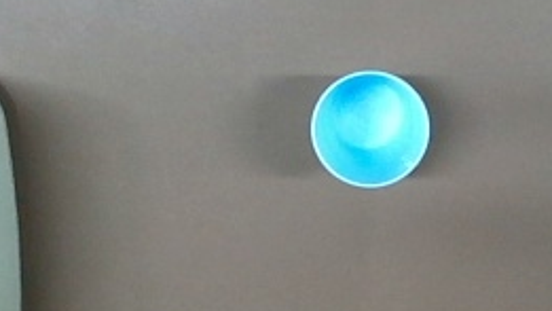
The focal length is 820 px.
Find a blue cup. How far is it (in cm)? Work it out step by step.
Pixel: (369, 123)
Edge pixels: (370, 70), (370, 187)
Size in the image = 187 - 70 = 117 px
Physical size ≈ 8.6 cm
Distance = focal length · physical size / size in the image = 820 · 8.6 / 117 = 60.3 cm
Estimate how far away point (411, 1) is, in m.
0.604
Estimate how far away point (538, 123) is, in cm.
61.7
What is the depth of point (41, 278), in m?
0.642
